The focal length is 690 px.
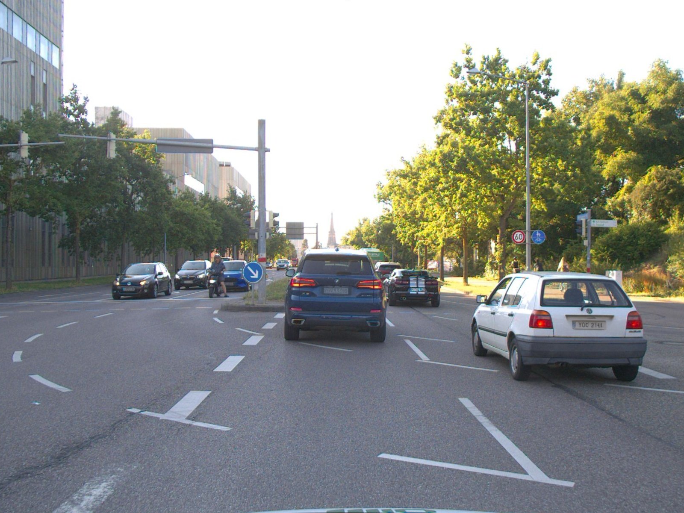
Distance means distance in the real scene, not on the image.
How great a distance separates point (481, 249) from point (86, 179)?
133 ft

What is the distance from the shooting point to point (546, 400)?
7.83m

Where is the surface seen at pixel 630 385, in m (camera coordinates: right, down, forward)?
(3.68, 1.57, 8.80)

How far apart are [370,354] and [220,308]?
11.0 metres

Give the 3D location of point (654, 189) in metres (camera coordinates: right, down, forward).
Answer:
(18.72, -3.85, 41.30)

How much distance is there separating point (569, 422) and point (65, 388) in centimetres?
587

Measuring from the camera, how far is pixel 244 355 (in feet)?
36.5

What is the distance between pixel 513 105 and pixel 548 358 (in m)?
26.4

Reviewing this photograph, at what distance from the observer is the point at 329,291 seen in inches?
483

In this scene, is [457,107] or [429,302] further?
[457,107]

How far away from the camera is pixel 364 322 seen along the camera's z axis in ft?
40.0

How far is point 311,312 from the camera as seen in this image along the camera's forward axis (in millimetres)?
12233

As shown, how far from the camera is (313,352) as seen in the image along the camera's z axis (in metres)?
11.8

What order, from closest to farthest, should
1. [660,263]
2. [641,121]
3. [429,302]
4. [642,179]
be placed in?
[429,302] → [660,263] → [642,179] → [641,121]

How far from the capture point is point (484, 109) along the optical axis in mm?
34457

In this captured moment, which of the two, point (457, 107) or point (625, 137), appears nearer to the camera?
point (457, 107)

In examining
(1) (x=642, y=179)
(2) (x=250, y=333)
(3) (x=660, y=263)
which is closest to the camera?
(2) (x=250, y=333)

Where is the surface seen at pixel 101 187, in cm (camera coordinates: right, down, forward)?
(-1857, -507, 5337)

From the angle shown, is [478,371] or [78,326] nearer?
[478,371]

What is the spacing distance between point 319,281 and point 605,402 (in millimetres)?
5719

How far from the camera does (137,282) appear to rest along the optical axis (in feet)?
93.4

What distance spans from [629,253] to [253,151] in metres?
25.2

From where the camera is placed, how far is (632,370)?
911 centimetres
